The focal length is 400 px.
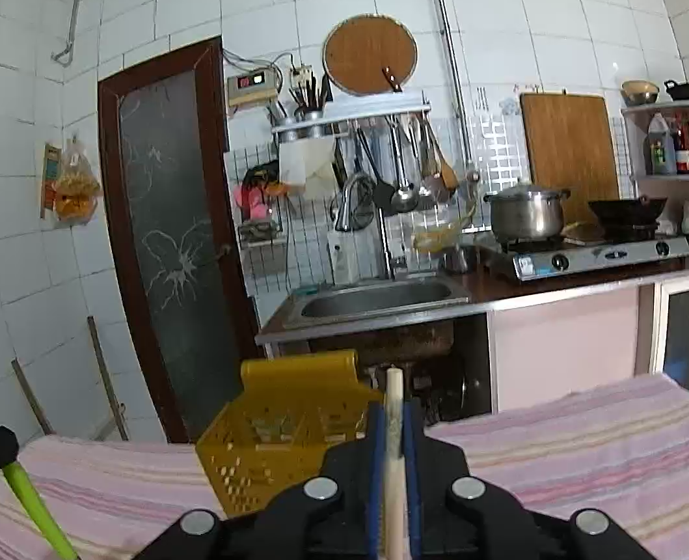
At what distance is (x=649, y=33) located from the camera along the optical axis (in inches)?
51.83

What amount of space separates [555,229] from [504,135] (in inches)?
21.59

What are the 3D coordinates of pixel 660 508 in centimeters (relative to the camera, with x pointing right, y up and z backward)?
(27.2, -19.9, -22.5)

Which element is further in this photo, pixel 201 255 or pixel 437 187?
pixel 201 255

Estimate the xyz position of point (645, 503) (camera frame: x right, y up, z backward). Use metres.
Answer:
(0.263, -0.198, -0.240)

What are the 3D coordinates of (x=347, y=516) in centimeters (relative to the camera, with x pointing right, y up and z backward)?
(0.0, -4.4, -6.6)

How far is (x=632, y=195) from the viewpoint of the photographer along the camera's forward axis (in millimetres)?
1470

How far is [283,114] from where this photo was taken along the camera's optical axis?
4.747ft

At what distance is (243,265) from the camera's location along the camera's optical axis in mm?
1612

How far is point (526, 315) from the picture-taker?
1.020m

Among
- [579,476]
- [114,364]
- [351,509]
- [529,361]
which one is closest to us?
[351,509]

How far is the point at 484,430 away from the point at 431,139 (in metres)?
1.248

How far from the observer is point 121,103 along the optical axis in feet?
5.023

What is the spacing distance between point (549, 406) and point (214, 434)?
0.394 m

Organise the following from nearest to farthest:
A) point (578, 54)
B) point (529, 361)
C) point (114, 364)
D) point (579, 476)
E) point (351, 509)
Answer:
1. point (351, 509)
2. point (579, 476)
3. point (529, 361)
4. point (578, 54)
5. point (114, 364)

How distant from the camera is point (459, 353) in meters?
1.169

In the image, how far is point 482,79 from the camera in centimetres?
143.0

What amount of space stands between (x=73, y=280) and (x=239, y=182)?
964mm

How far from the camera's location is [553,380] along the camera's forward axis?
1073 millimetres

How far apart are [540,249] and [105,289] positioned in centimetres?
183.3

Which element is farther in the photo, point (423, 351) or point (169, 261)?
point (169, 261)

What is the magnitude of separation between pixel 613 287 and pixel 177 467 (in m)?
1.132

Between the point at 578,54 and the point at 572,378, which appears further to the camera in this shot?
the point at 578,54
